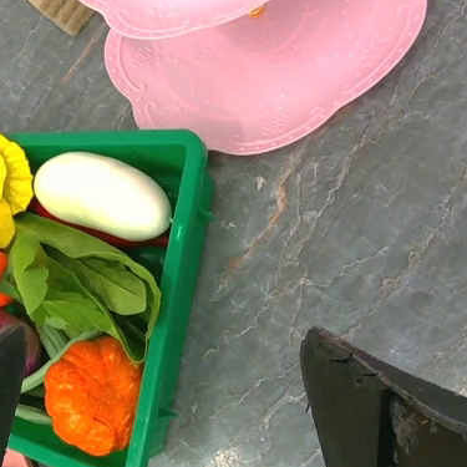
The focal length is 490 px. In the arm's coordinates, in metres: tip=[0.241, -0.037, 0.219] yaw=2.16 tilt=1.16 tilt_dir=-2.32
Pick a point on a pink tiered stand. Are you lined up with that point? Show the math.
Pink tiered stand: at (294, 91)
Spot straight below the gripper: (305, 361)
Error right in the picture ≈ 0.009 m (measured in the arm's xy plane; from this camera angle, the point appears left of the landing spot)
Error up in the picture ≈ 0.195 m
Picture right, in the arm's axes = (cos(yaw), sin(yaw)) = (cos(2.16), sin(2.16)) = (-0.556, 0.831)
Picture up, in the arm's axes = (-sin(yaw), cos(yaw)) = (-0.831, -0.556)
Move = error right × picture right + error up × picture up = 0.009 × (-0.556, 0.831) + 0.195 × (-0.831, -0.556) = (-0.167, -0.101) m
Goal = tip + move = (0.241, -0.037) + (-0.167, -0.101) = (0.074, -0.138) m
Length of the move = √((-0.167)² + (-0.101)²) = 0.195 m
Lined up (within 0.02 m)? 0.195 ≥ 0.02, so no
